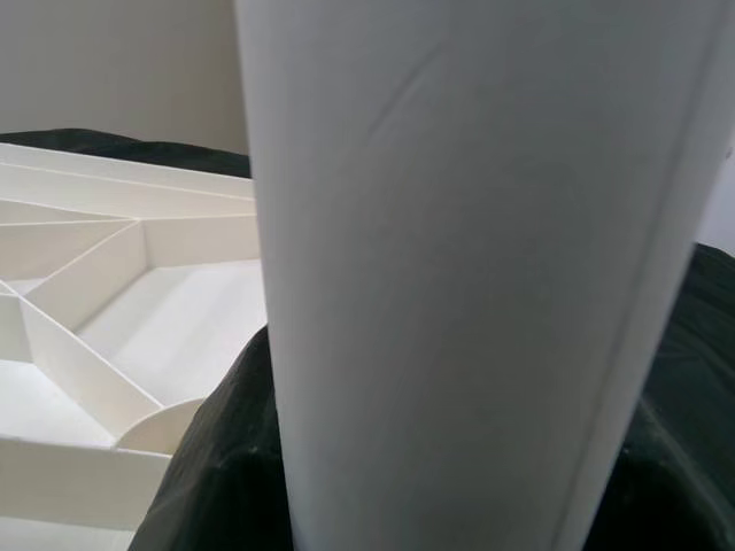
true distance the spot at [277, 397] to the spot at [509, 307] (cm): 3.2
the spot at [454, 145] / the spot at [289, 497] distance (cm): 4.8
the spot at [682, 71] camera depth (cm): 4.4
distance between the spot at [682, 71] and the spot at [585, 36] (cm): 1.1
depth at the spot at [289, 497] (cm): 6.0
